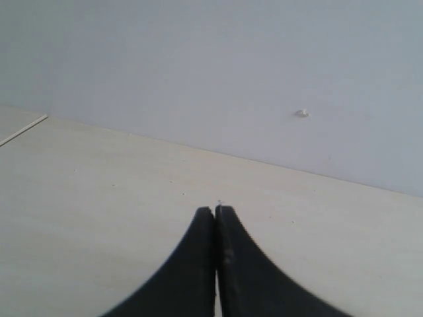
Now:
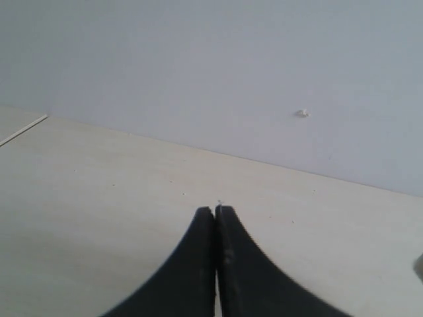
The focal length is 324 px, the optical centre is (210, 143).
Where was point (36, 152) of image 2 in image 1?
[35, 152]
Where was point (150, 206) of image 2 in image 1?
[150, 206]
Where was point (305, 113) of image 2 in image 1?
[304, 112]
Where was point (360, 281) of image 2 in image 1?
[360, 281]
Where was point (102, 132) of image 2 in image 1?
[101, 132]
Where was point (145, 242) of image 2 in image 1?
[144, 243]
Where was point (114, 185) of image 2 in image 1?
[113, 185]
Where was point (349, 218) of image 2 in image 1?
[350, 219]
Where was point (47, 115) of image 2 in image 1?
[46, 115]
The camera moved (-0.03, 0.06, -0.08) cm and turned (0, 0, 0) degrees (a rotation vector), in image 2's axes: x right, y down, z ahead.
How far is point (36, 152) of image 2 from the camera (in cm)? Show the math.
Same point in image 1: (35, 152)
Lens distortion: small
Without the rotation = (35, 152) rotated by (0, 0, 0) degrees = (35, 152)
Shift in x = 35 - 36 = -1 px, too small to triangulate
Depth: about 55.3 cm
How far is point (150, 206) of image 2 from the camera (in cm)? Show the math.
Same point in image 1: (150, 206)
Lens distortion: small
Without the rotation = (150, 206) rotated by (0, 0, 0) degrees = (150, 206)
Shift in x = 150 - 150 = 0 px, too small to triangulate
Depth: about 48.1 cm
